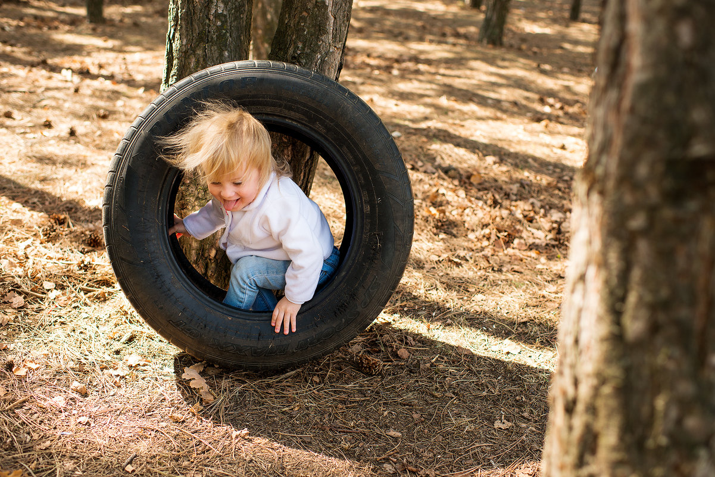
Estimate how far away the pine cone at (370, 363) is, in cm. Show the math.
Edge pixels: (354, 358), (382, 368)
Physical span ~ 17.4 cm
Span in the image = sqrt((382 - 354)**2 + (368 - 358)**2) = 30 px
Focal length ~ 520 px
Distance = focal length * physical span / span in the image = 520 * 17.4 / 30 = 301.6 cm
